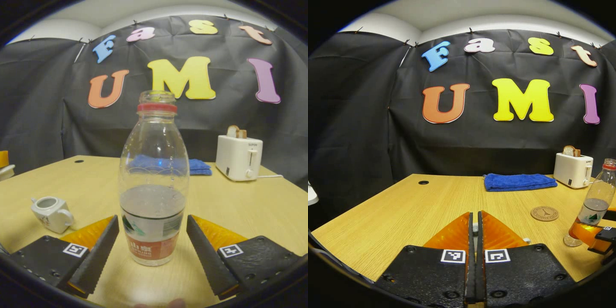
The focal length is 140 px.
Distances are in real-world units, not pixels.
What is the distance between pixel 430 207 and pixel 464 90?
2.376 feet

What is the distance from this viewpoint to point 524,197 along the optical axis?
1.438ft

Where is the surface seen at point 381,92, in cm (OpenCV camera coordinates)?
(-57.7, -48.6, 74.3)

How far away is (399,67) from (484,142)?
0.98m

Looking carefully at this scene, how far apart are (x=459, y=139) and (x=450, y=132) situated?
70 mm

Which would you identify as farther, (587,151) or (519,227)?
(587,151)

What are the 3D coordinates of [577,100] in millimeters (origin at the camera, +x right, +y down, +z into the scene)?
(679, -379, 533)

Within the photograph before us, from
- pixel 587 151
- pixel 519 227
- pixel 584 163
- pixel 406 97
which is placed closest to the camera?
pixel 519 227

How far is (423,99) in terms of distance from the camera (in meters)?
0.80

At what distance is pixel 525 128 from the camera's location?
650mm

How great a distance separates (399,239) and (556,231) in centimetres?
36.8

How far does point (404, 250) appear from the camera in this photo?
0.06m

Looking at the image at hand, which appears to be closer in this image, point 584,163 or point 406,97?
point 584,163

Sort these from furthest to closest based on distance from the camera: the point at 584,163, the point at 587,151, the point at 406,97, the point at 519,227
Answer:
the point at 406,97, the point at 587,151, the point at 584,163, the point at 519,227

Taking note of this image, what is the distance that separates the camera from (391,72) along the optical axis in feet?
2.52

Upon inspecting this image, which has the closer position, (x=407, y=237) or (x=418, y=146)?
(x=407, y=237)

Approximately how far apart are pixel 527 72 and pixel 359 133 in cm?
109.6

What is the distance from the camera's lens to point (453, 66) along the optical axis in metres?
0.74

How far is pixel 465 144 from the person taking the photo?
727 mm

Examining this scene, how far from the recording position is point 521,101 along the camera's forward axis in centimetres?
64.3

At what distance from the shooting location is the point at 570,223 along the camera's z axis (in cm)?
22.8

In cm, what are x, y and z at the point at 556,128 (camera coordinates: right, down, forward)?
(50.5, -16.5, 59.9)

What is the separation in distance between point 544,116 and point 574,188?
450 mm
